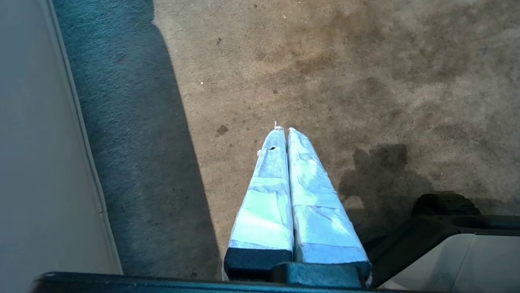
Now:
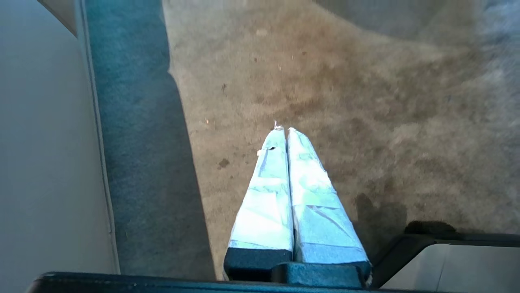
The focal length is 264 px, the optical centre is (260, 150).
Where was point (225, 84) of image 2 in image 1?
[220, 38]
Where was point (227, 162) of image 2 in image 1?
[226, 129]
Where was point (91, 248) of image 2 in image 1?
[79, 235]
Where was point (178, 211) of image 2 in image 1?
[176, 182]
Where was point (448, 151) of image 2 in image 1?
[474, 115]
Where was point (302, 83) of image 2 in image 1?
[310, 35]
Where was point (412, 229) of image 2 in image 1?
[426, 203]
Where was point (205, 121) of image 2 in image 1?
[199, 82]
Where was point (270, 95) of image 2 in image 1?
[273, 51]
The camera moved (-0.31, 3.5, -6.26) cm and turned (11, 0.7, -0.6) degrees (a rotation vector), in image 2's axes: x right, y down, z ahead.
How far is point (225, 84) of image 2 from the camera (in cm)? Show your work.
Match in image 1: (220, 38)
Lens distortion: small
Corrected for the turn = (220, 38) rotated by (-11, -0.7, 0.6) degrees = (220, 93)
Disparity in y = 93 - 84 = 9 px, too small to triangulate
Depth by eye ≈ 65.9 cm
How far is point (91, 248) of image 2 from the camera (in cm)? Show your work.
Match in image 1: (79, 235)
Lens distortion: small
Corrected for the turn = (79, 235) rotated by (-11, -0.7, 0.6) degrees = (57, 294)
Disparity in y = 294 - 248 = 46 px
Pixels from centre = 294 - 150 = 144 px
Depth = (focal length · move down - pixels from centre · move ahead) / disparity = (264 · 3.5 - 144 · (-6.26)) / 46 = (924 - (-901.44)) / 46 = 1825.44 / 46 = 39.7 cm
